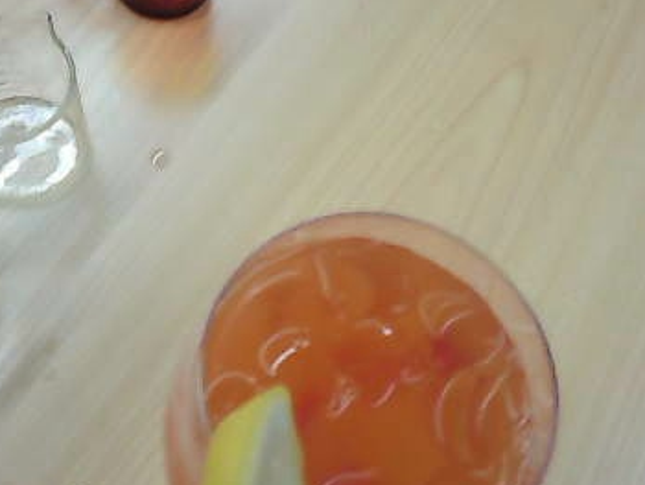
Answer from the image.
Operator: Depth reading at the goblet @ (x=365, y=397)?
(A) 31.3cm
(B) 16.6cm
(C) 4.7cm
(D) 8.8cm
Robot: B
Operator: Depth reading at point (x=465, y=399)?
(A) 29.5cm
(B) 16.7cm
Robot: B
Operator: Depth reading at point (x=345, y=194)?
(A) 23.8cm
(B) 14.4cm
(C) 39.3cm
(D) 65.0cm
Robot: C
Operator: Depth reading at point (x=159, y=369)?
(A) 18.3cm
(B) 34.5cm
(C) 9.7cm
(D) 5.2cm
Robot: B
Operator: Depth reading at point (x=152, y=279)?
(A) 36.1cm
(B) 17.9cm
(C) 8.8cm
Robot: A
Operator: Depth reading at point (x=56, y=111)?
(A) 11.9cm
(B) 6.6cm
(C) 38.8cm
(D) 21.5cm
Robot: C
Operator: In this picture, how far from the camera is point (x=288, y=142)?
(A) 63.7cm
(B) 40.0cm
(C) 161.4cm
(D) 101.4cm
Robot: B
